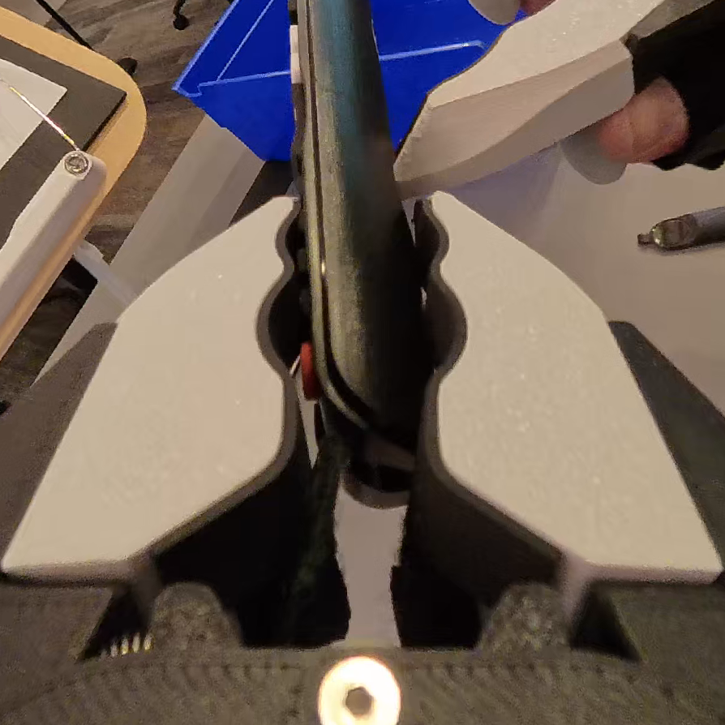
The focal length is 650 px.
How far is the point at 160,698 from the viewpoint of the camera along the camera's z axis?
5.4 cm

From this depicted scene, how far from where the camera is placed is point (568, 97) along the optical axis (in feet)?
0.41

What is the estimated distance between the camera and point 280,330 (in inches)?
3.89

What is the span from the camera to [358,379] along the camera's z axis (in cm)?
9.5

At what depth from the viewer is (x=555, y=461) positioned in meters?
0.07

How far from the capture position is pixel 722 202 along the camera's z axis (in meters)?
0.33

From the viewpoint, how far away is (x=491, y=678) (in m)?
0.06

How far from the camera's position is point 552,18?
0.13 meters

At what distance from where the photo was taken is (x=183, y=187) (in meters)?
0.61
